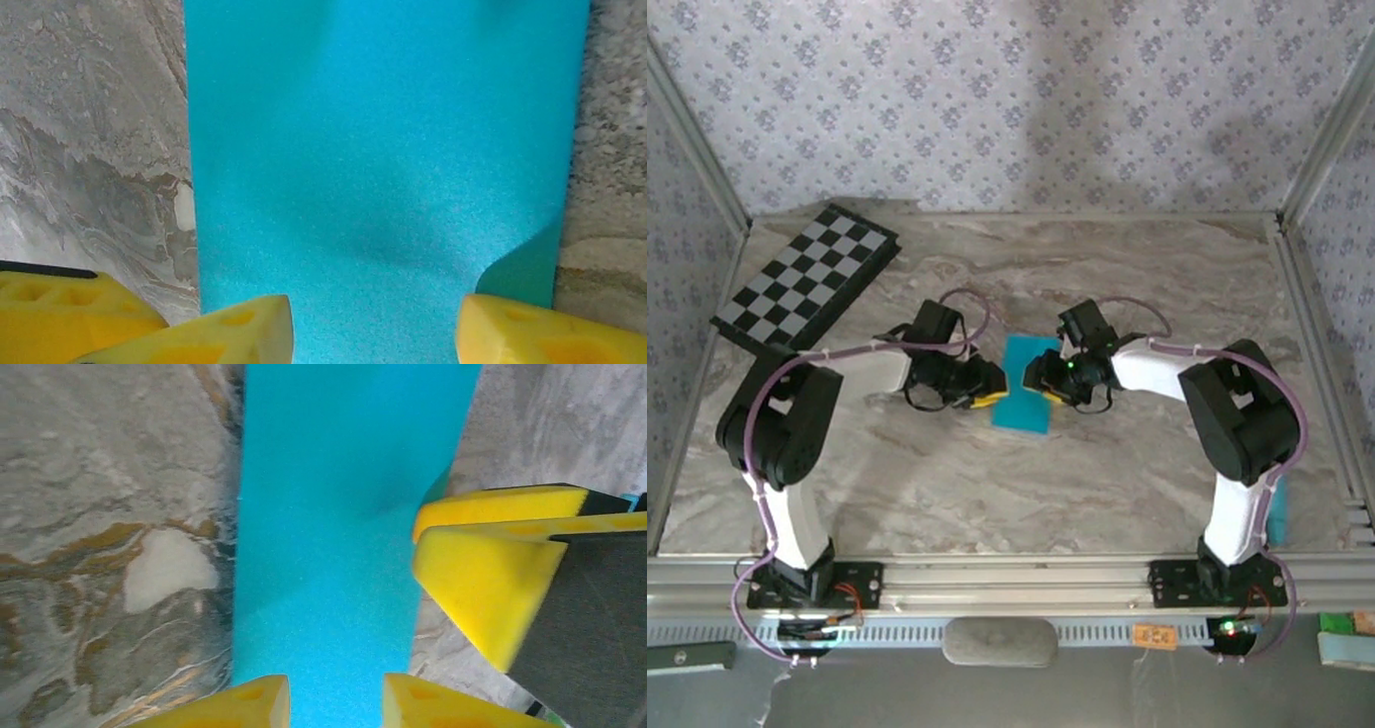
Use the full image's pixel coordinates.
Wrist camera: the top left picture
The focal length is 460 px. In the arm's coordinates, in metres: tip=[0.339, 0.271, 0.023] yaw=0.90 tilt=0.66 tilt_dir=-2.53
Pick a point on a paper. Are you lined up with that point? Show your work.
Paper: pixel (377, 70)
Going straight down, the gripper lands at: (407, 294)
Gap right in the image: about -0.005 m
Gap up in the image: about 0.048 m
Image right, in the arm's axes = (cos(yaw), sin(yaw)) = (cos(0.90), sin(0.90)) = (0.622, 0.783)
Image up, in the arm's axes = (-sin(yaw), cos(yaw)) = (-0.783, 0.622)
Move = gap right * image right + gap up * image up = -0.005 * (0.622, 0.783) + 0.048 * (-0.783, 0.622) = (-0.041, 0.026) m
New position = tip + move = (0.339, 0.271) + (-0.041, 0.026) = (0.298, 0.297) m
Length of the move = sqrt((-0.041)^2 + 0.026^2) = 0.049 m
Lined up (within 0.02 m)? 0.049 >= 0.02, so no
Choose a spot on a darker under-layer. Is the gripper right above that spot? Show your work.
Darker under-layer: pixel (527, 266)
Going straight down, the gripper lands at: (407, 294)
Gap right in the image: about 0.025 m
Gap up in the image: about 0.015 m
Image right, in the arm's axes = (cos(yaw), sin(yaw)) = (cos(0.90), sin(0.90)) = (0.622, 0.783)
Image up, in the arm's axes = (-sin(yaw), cos(yaw)) = (-0.783, 0.622)
Move = gap right * image right + gap up * image up = 0.025 * (0.622, 0.783) + 0.015 * (-0.783, 0.622) = (0.004, 0.029) m
New position = tip + move = (0.339, 0.271) + (0.004, 0.029) = (0.343, 0.300) m
Length of the move = sqrt(0.004^2 + 0.029^2) = 0.029 m
Lined up (within 0.02 m)? 0.029 >= 0.02, so no
